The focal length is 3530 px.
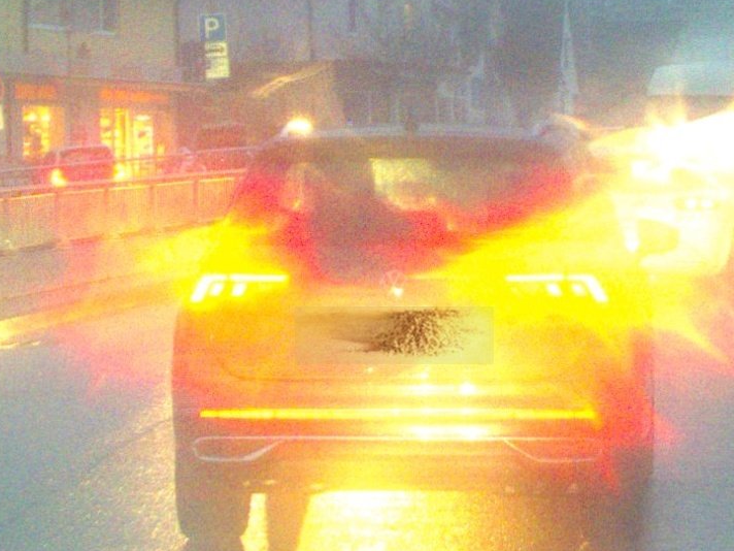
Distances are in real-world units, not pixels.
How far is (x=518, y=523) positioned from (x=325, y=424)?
77cm

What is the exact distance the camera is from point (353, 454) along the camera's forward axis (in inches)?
498

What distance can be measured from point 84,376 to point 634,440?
1983mm

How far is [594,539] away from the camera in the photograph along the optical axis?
41.4 ft

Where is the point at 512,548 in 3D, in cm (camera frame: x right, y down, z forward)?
(52, 97, 1262)

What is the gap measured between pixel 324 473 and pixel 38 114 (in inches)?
2340

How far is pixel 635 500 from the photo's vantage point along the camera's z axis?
41.6ft

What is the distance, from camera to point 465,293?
1268cm

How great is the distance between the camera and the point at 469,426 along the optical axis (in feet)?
41.2

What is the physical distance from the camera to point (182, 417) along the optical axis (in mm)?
12733

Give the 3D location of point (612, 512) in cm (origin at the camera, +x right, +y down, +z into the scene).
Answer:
(88, 84, 1264)

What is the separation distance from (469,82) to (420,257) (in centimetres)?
65

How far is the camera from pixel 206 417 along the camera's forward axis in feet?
41.6

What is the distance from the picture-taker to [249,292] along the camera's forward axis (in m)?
12.8

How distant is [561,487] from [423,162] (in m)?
1.31

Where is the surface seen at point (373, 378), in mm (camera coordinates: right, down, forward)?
(23, 367, 12701)

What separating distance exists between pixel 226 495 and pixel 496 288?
48.2 inches

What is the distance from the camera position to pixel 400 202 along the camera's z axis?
41.6 ft
